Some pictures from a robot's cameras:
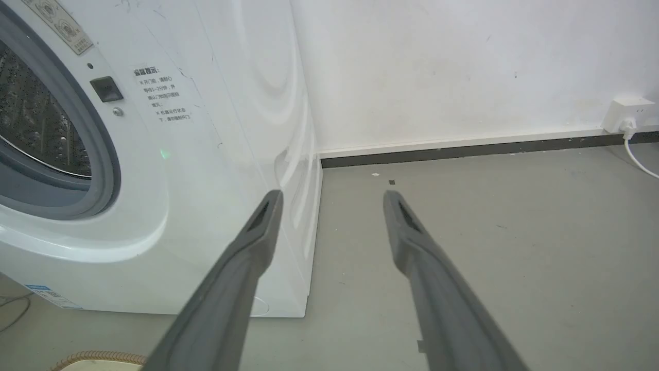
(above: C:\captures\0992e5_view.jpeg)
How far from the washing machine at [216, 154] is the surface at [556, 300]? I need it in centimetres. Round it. 65 cm.
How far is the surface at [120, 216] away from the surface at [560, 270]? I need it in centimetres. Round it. 81 cm.
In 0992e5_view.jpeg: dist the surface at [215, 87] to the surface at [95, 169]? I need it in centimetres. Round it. 20 cm.
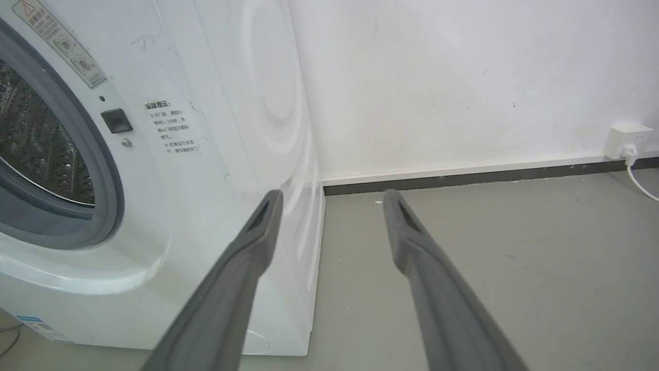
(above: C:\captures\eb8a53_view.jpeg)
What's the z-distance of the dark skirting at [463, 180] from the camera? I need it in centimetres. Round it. 82 cm.
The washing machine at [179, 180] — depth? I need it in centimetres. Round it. 25 cm.
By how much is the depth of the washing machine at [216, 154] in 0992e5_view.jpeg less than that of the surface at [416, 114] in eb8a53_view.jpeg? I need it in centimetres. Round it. 47 cm.
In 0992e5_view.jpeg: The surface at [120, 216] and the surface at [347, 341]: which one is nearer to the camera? The surface at [120, 216].
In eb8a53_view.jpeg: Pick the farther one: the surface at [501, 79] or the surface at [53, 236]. The surface at [501, 79].
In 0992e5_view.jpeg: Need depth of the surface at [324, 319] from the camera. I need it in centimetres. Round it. 52 cm.
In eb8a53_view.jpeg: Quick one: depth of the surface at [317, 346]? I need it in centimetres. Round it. 50 cm.
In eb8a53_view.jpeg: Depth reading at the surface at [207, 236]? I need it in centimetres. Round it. 29 cm.
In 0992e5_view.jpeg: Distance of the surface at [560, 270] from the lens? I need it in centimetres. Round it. 52 cm.
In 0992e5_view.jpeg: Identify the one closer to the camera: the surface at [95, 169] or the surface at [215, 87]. The surface at [215, 87].
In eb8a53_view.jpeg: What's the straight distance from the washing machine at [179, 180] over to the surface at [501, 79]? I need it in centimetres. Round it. 77 cm.
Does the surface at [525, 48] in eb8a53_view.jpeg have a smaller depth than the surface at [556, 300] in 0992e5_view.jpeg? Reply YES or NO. NO.
